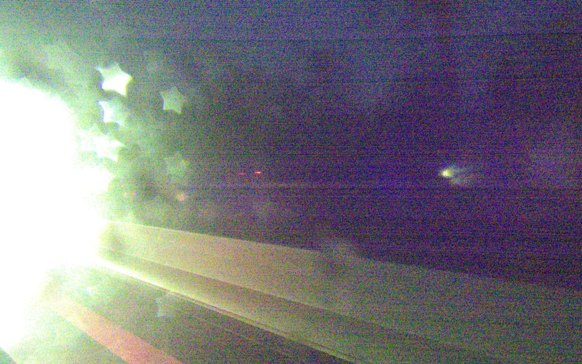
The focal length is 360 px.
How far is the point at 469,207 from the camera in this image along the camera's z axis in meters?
3.73

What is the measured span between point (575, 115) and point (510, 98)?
163 inches

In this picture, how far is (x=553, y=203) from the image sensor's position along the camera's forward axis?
3334 millimetres

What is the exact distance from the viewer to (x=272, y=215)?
16.5 feet

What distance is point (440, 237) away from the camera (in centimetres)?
330

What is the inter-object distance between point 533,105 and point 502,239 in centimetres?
2914

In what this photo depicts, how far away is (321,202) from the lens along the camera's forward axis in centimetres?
488

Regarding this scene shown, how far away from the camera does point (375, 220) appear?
4021 mm

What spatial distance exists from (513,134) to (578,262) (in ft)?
96.5

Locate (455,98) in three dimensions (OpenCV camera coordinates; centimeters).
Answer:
(1435, -710, 3172)

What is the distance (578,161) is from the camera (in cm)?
2469

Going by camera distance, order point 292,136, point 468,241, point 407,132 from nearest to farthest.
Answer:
1. point 468,241
2. point 407,132
3. point 292,136

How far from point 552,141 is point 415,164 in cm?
1087

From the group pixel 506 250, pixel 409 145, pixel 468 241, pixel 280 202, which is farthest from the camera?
pixel 409 145

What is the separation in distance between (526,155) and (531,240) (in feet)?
92.8

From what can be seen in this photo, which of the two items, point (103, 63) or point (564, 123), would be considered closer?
point (103, 63)

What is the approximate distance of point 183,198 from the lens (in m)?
7.03

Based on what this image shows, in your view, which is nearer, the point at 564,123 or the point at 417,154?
the point at 564,123

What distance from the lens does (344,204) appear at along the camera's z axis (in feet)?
15.1

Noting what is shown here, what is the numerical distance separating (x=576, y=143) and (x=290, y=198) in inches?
1115

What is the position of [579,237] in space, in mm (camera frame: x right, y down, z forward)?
(2230, 419, 2853)

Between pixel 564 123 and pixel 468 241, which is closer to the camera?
pixel 468 241

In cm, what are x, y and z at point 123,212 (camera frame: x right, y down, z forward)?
(-339, 60, 709)
